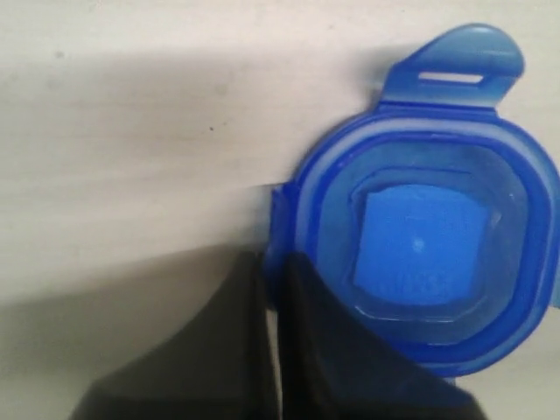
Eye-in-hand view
1. Tell me the distance from the viewpoint to the lid seen at column 421, row 246. Tell me briefly.
Its depth is about 131 millimetres.
2. Could you estimate how far point column 52, row 290 is from the camera? Tell me briefly.
Looks like 116 millimetres.
3. What distance is point column 496, row 314 from the camera at? Tell me briefly.
138 millimetres from the camera.
